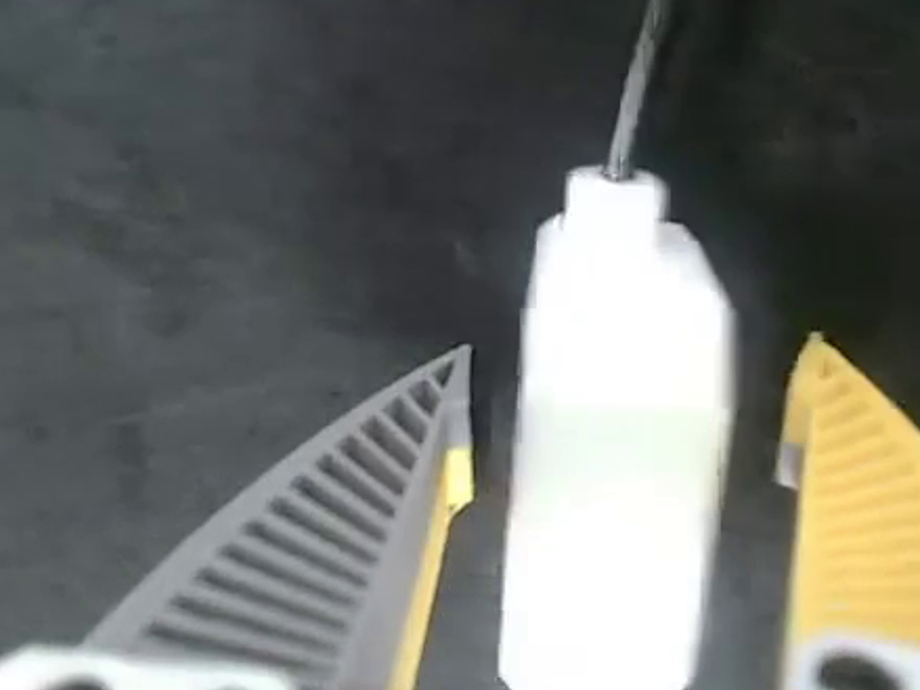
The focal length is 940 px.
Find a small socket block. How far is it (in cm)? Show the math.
Pixel: (615, 451)
Edges: (517, 430), (728, 447)
Apparent size = sqrt((728 - 517)**2 + (447 - 430)**2) = 212 px
Real size ~ 2.5 cm
Depth = focal length * real size / apparent size = 940 * 2.5 / 212 = 11.1 cm
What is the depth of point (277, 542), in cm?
9.4
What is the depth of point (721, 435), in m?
0.113
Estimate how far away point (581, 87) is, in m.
0.134
